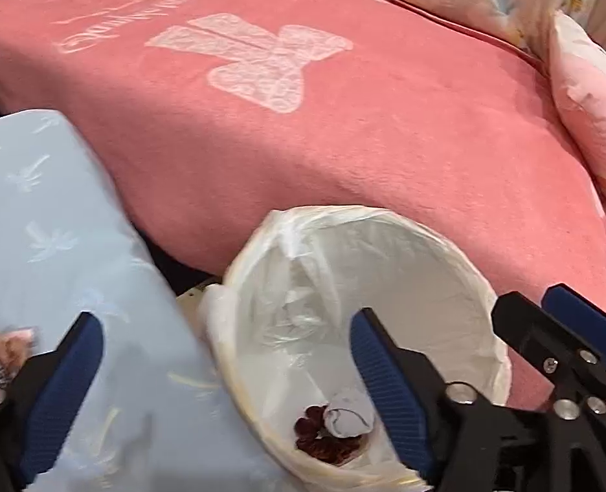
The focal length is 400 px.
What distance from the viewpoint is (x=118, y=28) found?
43.2 centimetres

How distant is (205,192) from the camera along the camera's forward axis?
427mm

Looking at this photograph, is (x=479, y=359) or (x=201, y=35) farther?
(x=201, y=35)

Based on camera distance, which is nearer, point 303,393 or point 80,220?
point 80,220

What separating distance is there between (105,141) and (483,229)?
1.453ft

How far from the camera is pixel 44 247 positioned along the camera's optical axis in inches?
10.51

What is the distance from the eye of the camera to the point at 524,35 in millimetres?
740

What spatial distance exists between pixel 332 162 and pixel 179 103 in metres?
0.167

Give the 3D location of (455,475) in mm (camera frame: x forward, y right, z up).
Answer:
(60, 30, -42)

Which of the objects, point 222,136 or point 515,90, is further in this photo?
point 515,90

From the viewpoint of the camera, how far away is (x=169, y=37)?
440 millimetres

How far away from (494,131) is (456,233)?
0.227 metres

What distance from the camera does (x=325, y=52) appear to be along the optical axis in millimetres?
509

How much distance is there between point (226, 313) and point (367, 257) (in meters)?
0.186

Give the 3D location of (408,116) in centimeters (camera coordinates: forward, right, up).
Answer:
(45.7, 13.3, 15.4)

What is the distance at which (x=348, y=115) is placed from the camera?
42.2cm

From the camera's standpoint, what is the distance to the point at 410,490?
219mm

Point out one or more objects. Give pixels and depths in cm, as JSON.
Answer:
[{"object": "light blue cushion", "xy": [64, 201], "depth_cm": 30.1}, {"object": "dark red scrunchie", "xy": [326, 443], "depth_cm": 44.0}, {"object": "white trash bin", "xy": [446, 253], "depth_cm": 36.5}, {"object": "pink blanket", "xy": [316, 110], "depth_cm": 40.8}, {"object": "grey sock", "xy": [346, 417], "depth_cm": 41.9}]
